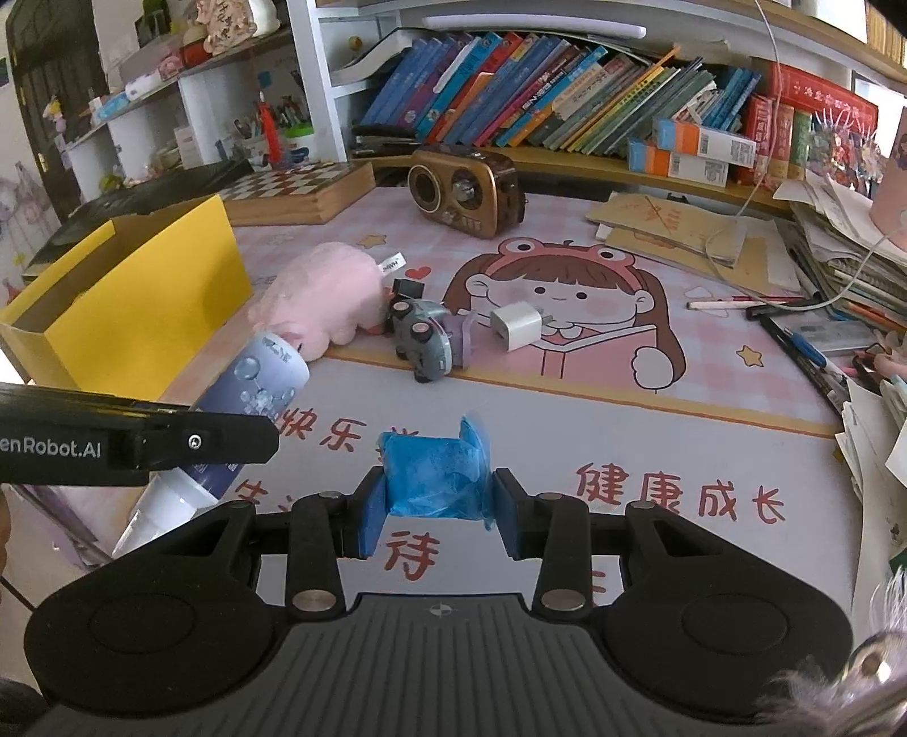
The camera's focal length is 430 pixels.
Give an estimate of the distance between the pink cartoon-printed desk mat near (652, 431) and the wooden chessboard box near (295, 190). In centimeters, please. Around 51.7 centimeters, point to point.
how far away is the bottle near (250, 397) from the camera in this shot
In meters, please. Somewhere near 0.162 meters.
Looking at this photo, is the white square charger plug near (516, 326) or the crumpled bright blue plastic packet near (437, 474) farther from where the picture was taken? My answer is the white square charger plug.
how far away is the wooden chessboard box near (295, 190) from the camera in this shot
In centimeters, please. The camera is 51.6 centimeters from the wooden chessboard box near (295, 190).
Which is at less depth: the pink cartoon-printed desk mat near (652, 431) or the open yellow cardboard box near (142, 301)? the pink cartoon-printed desk mat
